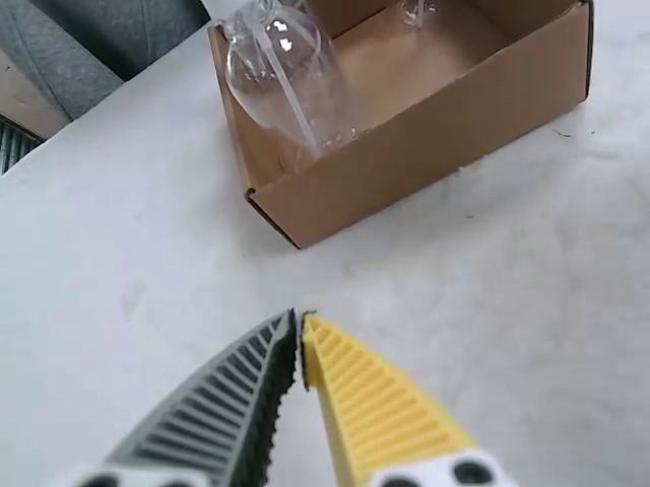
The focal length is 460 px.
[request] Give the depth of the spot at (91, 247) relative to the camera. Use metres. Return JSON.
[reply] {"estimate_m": 0.330}
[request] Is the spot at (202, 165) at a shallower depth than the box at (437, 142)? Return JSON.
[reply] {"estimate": false}
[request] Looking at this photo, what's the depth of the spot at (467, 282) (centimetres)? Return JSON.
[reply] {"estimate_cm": 19.3}
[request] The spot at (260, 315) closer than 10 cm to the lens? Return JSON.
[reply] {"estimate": false}
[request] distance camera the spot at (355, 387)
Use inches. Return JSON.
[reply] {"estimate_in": 4.1}
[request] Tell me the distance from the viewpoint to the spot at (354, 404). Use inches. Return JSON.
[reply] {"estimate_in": 3.9}
